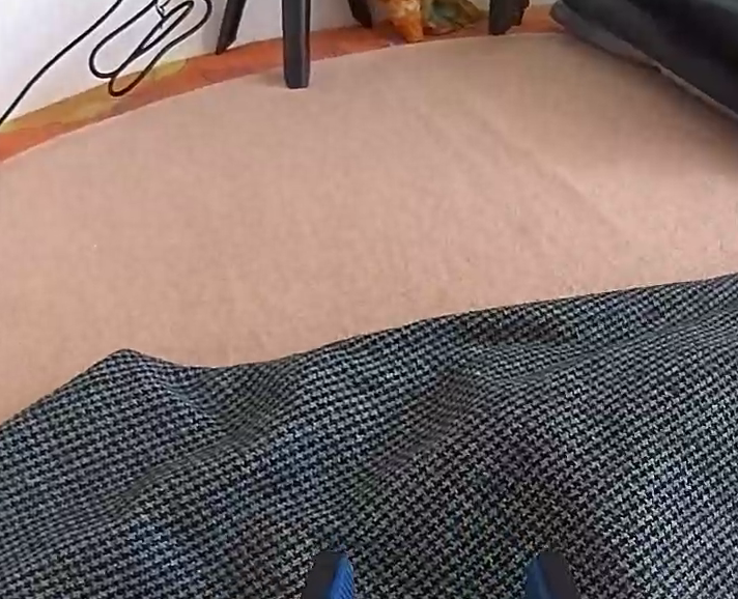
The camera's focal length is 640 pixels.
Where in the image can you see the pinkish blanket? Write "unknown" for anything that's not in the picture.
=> <348, 204>
